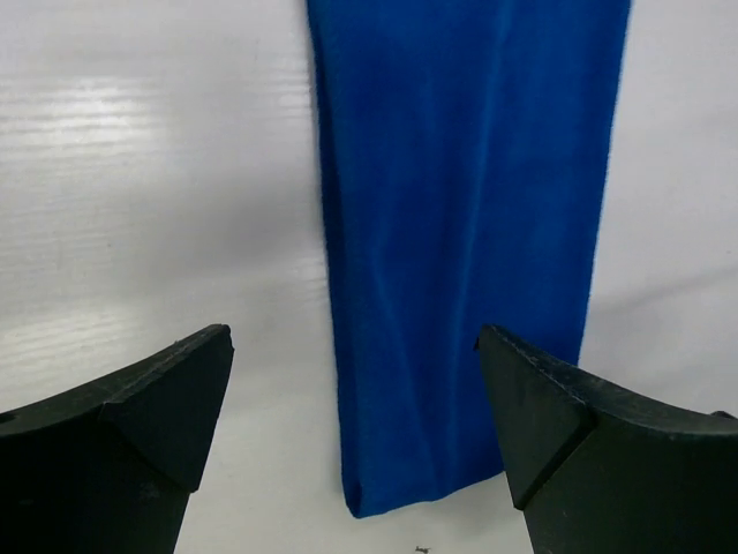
Now determine: pixel (51, 308) or the blue towel seen at (461, 231), which is farther from the camera?
Answer:
My answer is the blue towel seen at (461, 231).
Is pixel (258, 486) or pixel (548, 489) the nearer one?
Answer:
Pixel (548, 489).
Tell me the distance from the viewpoint to pixel (62, 204). I need it in inches.
Answer:
6.6 inches or so.
If I'm looking through this camera, how far away is pixel (266, 230)? I need it in inches.
Answer:
Pixel (266, 230) sits about 7.8 inches away.
What's the distance to pixel (235, 172) from the camera position? I need it in inches.
Answer:
Approximately 7.3 inches.
Distance of pixel (543, 46) from the lens? I need it in inches.
Answer:
Maybe 8.3 inches.
what's the real distance the blue towel seen at (461, 231) to pixel (266, 230)
I need it in inches.
Answer:
About 3.7 inches, straight-line.
